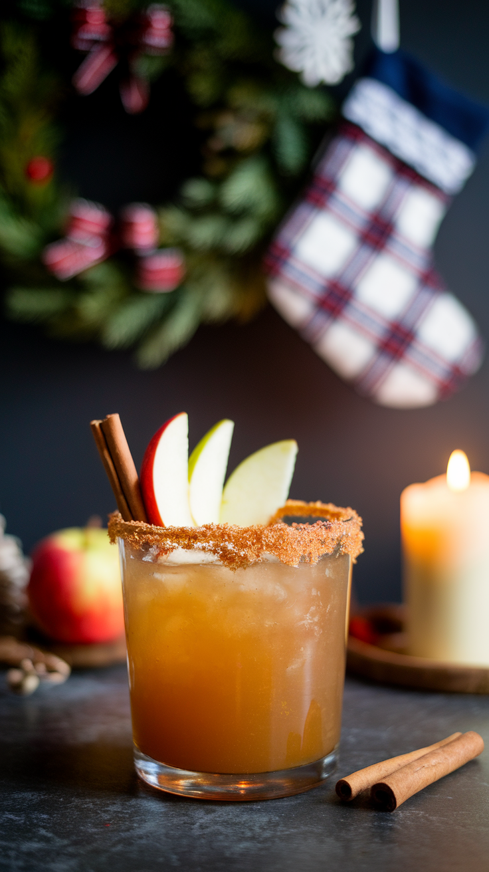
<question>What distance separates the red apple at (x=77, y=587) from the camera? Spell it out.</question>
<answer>fifty-nine centimetres</answer>
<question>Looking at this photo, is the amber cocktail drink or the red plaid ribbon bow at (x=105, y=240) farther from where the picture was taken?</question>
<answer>the red plaid ribbon bow</answer>
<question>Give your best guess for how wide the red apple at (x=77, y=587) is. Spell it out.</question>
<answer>six centimetres</answer>
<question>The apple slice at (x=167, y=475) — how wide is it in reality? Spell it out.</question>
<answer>two centimetres</answer>
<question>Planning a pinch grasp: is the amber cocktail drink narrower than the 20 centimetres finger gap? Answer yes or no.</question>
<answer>yes</answer>
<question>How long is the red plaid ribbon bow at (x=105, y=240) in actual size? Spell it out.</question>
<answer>nine centimetres</answer>
